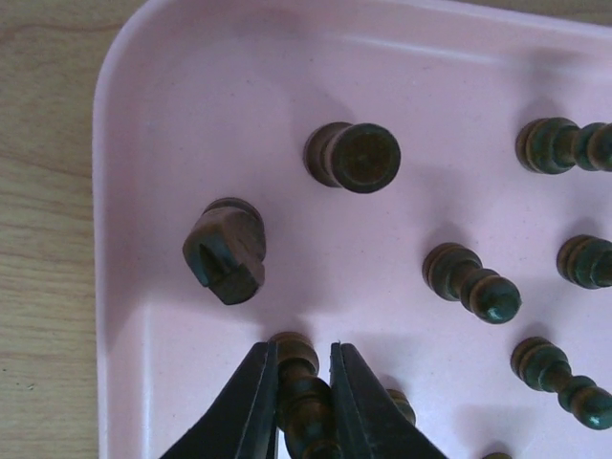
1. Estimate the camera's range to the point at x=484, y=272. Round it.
about 4 inches
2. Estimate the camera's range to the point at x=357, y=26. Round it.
about 4 inches
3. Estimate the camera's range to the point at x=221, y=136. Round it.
about 4 inches
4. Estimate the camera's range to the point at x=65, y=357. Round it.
about 4 inches
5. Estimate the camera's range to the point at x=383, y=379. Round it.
about 5 inches
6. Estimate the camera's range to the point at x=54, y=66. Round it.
about 4 inches
